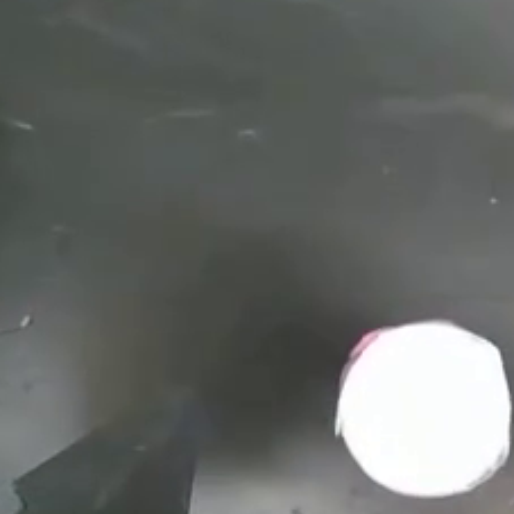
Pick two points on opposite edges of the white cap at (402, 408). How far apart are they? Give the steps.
Actual size ≈ 2.6 cm
Opposite edges: (336, 408), (512, 408)
Size in pixels = 512 - 336 = 176 px
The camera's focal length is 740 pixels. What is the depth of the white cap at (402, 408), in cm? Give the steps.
Depth = focal length * actual size / size in pixels = 740 * 2.6 / 176 = 10.9 cm
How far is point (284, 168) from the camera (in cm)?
17.5
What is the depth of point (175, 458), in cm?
9.4
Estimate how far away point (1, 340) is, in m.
0.174
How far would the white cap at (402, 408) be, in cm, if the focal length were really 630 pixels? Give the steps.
Depth = focal length * actual size / size in pixels = 630 * 2.6 / 176 = 9.3 cm
